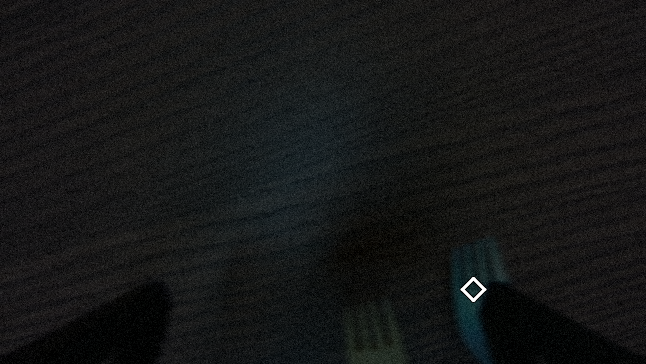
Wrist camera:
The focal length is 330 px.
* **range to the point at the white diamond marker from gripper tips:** 8.1 cm.
